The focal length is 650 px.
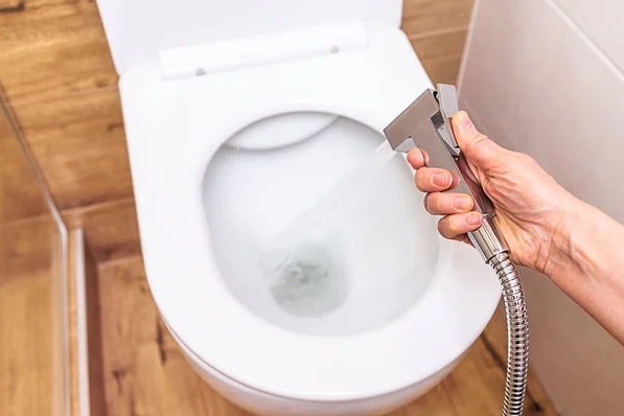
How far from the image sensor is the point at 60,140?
89 cm

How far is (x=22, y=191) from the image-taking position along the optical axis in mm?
857

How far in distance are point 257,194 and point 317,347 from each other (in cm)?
30

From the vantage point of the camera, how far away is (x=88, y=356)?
0.92 m

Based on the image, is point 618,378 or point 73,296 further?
point 73,296

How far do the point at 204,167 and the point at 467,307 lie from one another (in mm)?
301

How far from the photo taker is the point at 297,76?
0.75 m

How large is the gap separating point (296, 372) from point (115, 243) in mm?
621

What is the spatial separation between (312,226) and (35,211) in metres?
0.39

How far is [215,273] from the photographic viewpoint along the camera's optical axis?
60cm

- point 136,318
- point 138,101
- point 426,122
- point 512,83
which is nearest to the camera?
point 426,122

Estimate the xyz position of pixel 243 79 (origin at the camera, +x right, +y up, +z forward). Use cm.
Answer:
(-8, 15, 74)

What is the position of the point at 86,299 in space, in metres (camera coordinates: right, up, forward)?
(-0.34, -0.14, 0.97)

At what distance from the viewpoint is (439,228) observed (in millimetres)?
569

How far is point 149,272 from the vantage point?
1.92 ft

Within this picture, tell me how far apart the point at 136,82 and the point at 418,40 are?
16.2 inches

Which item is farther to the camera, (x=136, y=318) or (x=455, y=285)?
(x=136, y=318)

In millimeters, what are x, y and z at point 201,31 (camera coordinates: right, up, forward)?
(-131, 209, 766)

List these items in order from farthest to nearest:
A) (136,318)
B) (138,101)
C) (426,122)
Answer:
1. (136,318)
2. (138,101)
3. (426,122)

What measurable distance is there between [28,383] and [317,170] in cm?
43

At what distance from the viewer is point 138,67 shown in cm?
76

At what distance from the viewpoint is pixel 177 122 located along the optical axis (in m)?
0.70

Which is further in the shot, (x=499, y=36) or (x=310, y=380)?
(x=499, y=36)
